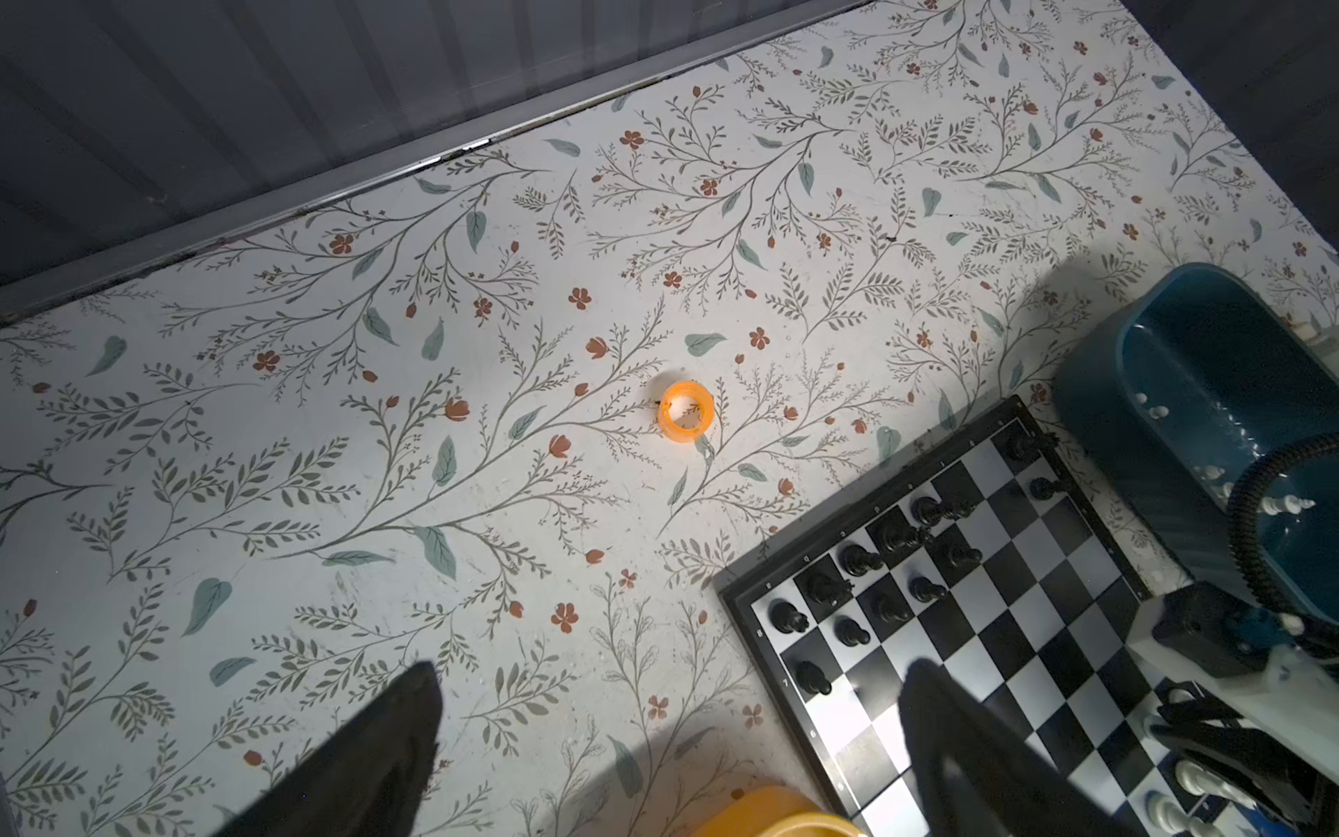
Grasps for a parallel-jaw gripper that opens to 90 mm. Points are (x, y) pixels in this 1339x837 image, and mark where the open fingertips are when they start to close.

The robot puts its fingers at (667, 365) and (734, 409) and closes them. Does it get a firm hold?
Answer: No

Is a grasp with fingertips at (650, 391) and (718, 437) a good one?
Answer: Yes

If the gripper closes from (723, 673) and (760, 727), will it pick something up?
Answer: No

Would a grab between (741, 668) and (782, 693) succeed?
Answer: No

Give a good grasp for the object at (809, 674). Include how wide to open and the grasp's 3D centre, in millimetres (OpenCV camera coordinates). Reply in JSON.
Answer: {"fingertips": [[794, 646], [831, 714]], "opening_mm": 43, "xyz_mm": [90, 153, 295]}

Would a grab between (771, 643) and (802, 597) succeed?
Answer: Yes

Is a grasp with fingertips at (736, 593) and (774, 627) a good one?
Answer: No

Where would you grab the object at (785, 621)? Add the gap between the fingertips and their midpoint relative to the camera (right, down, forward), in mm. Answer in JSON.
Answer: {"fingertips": [[766, 604], [809, 633]], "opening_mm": 32, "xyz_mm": [75, 119, 300]}

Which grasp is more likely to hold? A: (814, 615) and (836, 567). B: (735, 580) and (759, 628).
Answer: A

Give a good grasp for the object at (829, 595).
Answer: [[812, 567], [838, 612]]

